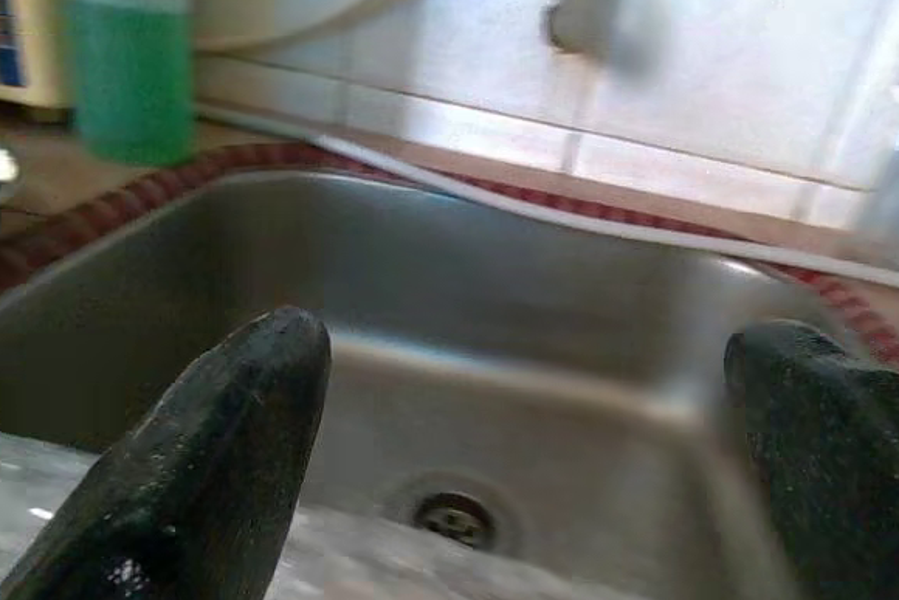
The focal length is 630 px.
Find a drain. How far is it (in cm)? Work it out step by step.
Pixel: (453, 517)
Opposite edges: (420, 503), (494, 532)
Apparent span = √((494 − 420)² + (532 − 503)²) = 79 px
Real span ≈ 4.9 cm
Distance = focal length × real span / apparent span = 630 × 4.9 / 79 = 39.1 cm
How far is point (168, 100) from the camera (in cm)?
35.8
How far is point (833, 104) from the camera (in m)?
0.482
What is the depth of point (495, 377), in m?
0.495
